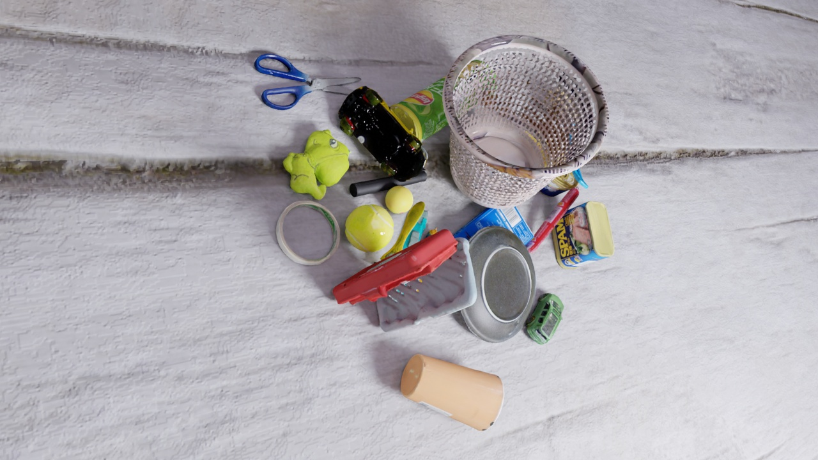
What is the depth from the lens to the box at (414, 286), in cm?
71.3
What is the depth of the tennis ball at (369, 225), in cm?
79.0
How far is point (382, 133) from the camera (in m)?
0.819
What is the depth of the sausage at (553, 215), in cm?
99.1
